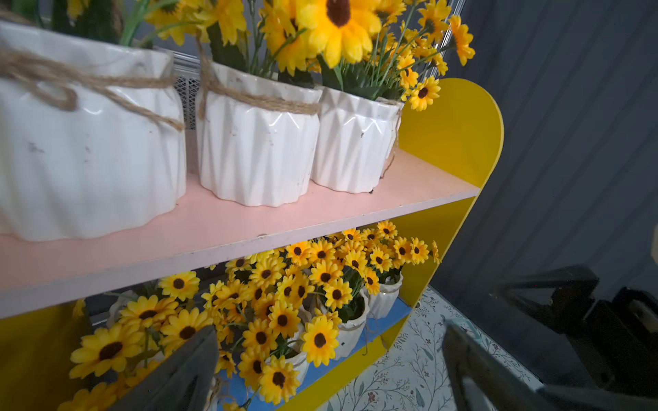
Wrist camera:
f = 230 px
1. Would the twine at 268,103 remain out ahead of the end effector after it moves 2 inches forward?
Yes
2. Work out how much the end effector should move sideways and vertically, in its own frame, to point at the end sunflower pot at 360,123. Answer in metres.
0.027 right and 0.057 up
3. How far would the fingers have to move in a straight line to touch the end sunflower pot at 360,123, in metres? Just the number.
0.158
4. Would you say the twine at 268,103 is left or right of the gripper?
left
